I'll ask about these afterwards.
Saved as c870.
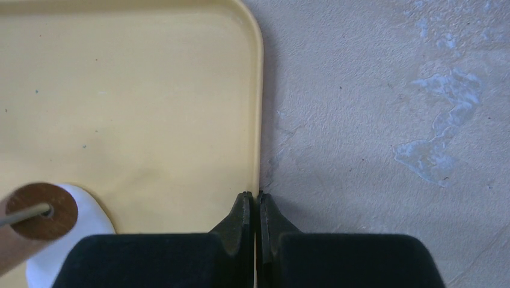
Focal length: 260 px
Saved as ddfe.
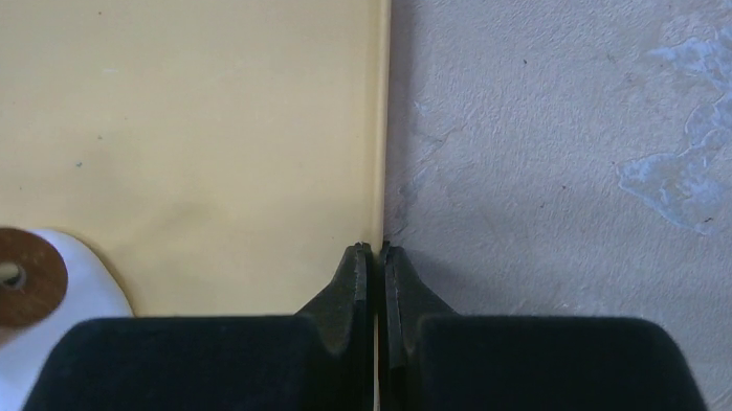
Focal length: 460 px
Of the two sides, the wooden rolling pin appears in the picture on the left.
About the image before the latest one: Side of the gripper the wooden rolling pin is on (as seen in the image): left
